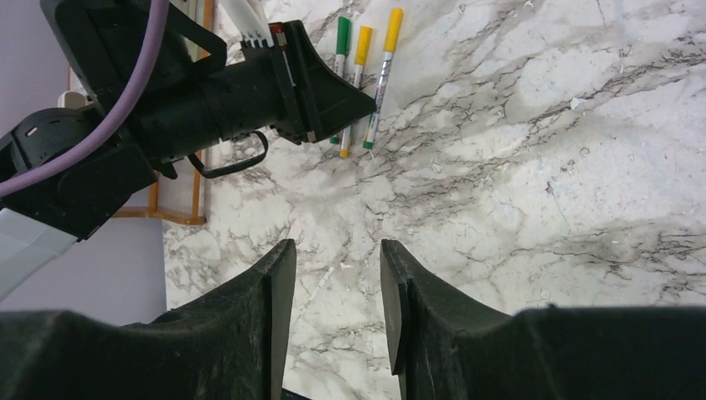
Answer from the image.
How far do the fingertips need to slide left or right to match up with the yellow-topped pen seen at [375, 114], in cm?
Best guess: 3.1 cm to the right.
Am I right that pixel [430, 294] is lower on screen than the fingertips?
Yes.
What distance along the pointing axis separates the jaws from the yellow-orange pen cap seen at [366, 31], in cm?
The yellow-orange pen cap seen at [366, 31]: 30.1 cm.
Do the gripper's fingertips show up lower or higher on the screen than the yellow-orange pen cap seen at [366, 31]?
In the photo, the gripper's fingertips appear lower than the yellow-orange pen cap seen at [366, 31].
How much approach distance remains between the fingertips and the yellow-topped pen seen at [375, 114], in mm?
Roughly 236 mm ahead of the tips.
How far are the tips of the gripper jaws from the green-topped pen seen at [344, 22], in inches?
My estimate: 13.1 in.
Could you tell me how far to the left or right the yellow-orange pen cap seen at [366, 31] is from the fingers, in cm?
Close to 2.2 cm to the right.
